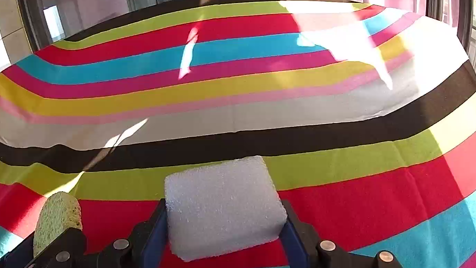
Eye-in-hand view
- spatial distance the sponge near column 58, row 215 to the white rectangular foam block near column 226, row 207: 0.119 meters.
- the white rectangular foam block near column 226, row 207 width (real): 0.058 meters.
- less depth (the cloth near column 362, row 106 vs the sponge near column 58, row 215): The sponge.
